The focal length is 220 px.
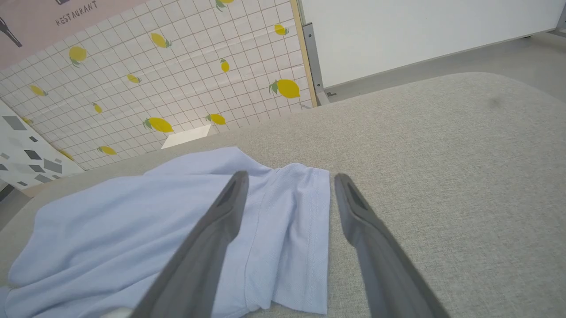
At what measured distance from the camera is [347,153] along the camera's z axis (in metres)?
0.28

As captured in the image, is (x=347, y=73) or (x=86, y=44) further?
(x=347, y=73)

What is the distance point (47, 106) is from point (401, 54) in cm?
146.5

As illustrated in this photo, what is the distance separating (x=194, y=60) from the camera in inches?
29.02

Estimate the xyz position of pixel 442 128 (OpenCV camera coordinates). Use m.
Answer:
(0.200, -0.039, 0.273)

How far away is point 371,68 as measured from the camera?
957 millimetres

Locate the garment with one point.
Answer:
(154, 221)

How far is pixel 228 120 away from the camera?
2.943ft

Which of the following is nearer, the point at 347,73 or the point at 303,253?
the point at 303,253

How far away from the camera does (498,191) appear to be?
0.20 m

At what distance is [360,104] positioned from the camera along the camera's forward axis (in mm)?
364

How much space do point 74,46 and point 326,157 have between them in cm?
92.9

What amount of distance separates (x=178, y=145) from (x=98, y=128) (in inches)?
29.57

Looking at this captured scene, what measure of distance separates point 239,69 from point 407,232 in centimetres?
73.4

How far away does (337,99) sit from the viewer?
102.0 centimetres

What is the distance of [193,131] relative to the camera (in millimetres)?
900

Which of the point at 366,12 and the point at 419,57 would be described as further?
the point at 419,57

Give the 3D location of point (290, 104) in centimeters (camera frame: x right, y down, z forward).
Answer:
(2.8, -21.4, 85.3)
